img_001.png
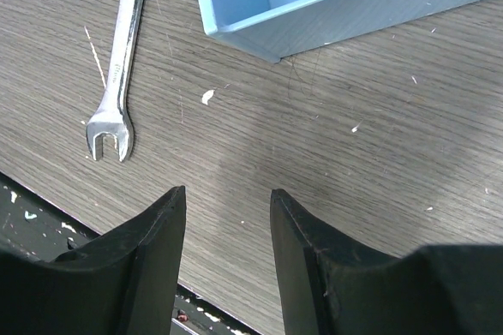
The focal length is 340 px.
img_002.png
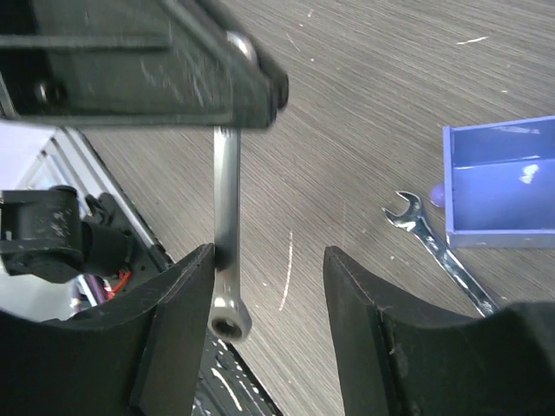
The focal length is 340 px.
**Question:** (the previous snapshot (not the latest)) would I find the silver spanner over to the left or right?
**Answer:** left

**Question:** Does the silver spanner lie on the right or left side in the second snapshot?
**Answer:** right

